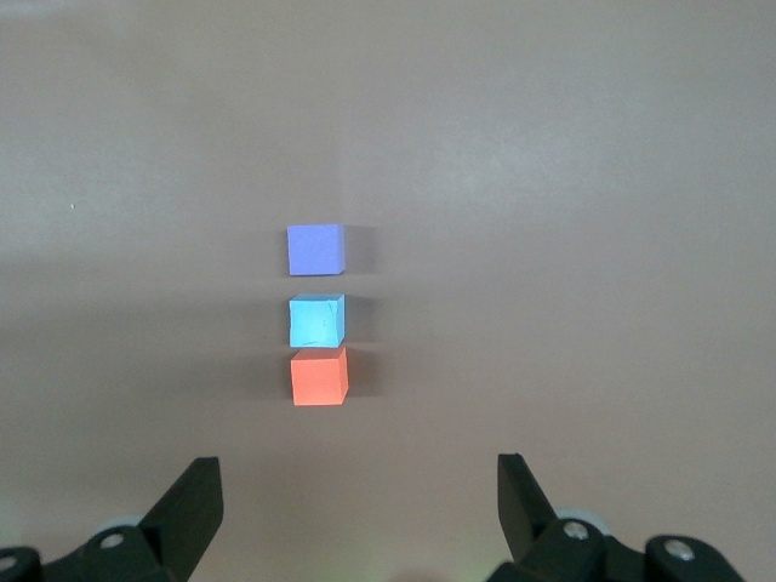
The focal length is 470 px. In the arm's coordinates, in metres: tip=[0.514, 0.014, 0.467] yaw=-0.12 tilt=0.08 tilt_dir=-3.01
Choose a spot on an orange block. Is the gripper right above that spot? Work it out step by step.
Orange block: at (319, 369)
Going straight down, the gripper lands at: (406, 289)
Gap right in the picture ~ -0.109 m
Gap up in the picture ~ -0.093 m
Picture right, in the arm's axes = (cos(yaw), sin(yaw)) = (cos(-0.12), sin(-0.12)) = (0.993, -0.120)
Picture up, in the arm's axes = (-sin(yaw), cos(yaw)) = (0.120, 0.993)
Move = gap right * picture right + gap up * picture up = -0.109 * (0.993, -0.120) + (-0.093) * (0.120, 0.993) = (-0.119, -0.079) m
Target = tip + move = (0.514, 0.014) + (-0.119, -0.079) = (0.395, -0.065) m
Distance to move = sqrt((-0.119)**2 + (-0.079)**2) = 0.143 m
Lined up (within 0.02 m)? 0.143 >= 0.02, so no
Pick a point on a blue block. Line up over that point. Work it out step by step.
Blue block: at (317, 314)
Going straight down, the gripper lands at: (406, 289)
Gap right in the picture ~ -0.108 m
Gap up in the picture ~ -0.022 m
Picture right, in the arm's axes = (cos(yaw), sin(yaw)) = (cos(-0.12), sin(-0.12)) = (0.993, -0.120)
Picture up, in the arm's axes = (-sin(yaw), cos(yaw)) = (0.120, 0.993)
Move = gap right * picture right + gap up * picture up = -0.108 * (0.993, -0.120) + (-0.022) * (0.120, 0.993) = (-0.110, -0.009) m
Target = tip + move = (0.514, 0.014) + (-0.110, -0.009) = (0.404, 0.005) m
Distance to move = sqrt((-0.110)**2 + (-0.009)**2) = 0.110 m
Lined up to begin with (within 0.02 m)? 0.110 >= 0.02, so no
